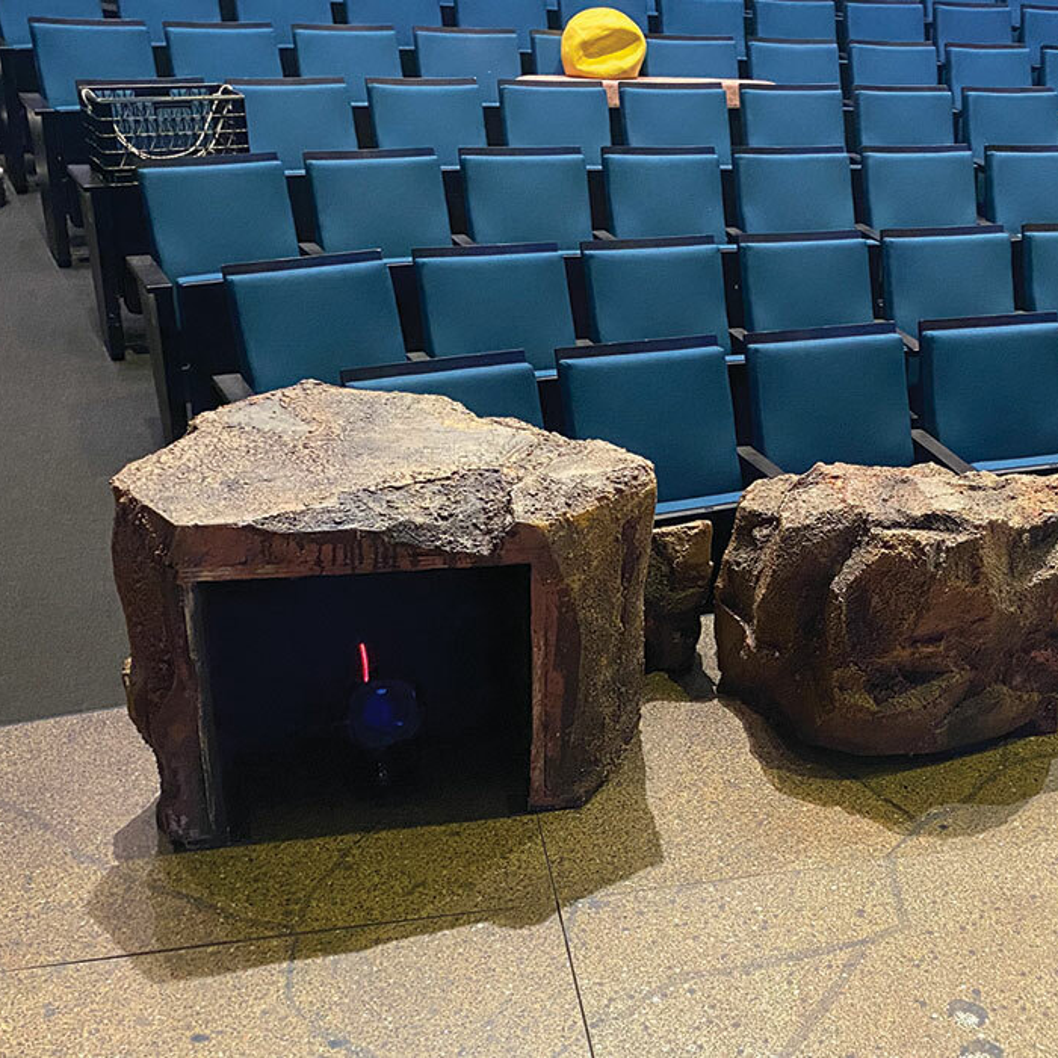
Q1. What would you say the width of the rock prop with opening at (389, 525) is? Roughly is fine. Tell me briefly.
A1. 3 ft or so.

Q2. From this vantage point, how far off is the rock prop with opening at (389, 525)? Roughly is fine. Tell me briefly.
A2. Approximately 12 ft.

